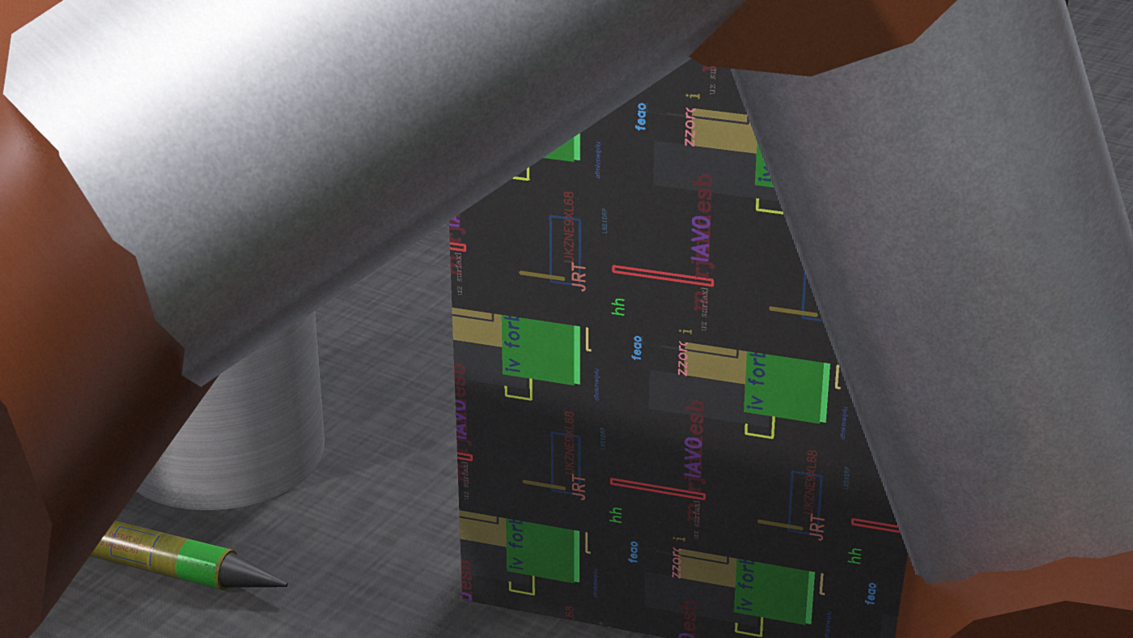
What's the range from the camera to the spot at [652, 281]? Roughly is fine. 68 centimeters
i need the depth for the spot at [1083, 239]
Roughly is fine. 51 centimeters
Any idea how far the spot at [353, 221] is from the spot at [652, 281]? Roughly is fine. 26 centimeters
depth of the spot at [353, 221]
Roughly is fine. 42 centimeters
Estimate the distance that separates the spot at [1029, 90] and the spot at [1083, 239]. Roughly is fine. 4 centimeters
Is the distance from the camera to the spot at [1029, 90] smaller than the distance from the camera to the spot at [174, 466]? Yes
